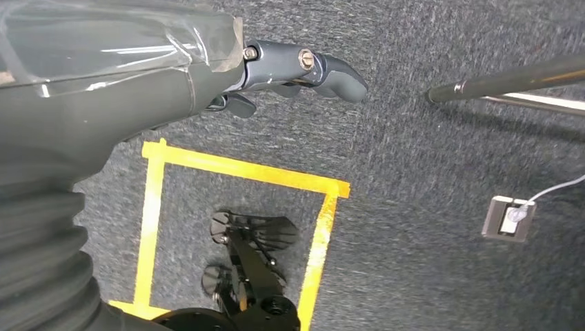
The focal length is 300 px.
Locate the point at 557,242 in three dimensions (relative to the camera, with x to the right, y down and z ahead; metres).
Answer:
(0.457, 0.129, 0.511)

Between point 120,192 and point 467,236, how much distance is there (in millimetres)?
608

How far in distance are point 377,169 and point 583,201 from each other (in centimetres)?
34.0

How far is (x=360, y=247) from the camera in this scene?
534 mm

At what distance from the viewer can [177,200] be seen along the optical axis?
0.508m

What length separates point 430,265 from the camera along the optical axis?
1.770 ft

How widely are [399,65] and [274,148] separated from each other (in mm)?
228

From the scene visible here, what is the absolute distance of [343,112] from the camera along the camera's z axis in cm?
46.6

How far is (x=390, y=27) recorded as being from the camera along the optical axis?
16.98 inches

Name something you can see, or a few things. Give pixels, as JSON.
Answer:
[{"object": "metal table leg", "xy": [510, 79]}]

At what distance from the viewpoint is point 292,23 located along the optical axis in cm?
43.6

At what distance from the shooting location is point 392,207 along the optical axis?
50.9 centimetres

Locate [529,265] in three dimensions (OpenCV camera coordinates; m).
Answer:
(0.425, 0.175, 0.530)

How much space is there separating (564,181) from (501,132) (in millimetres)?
137

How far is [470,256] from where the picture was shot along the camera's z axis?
53.4 cm
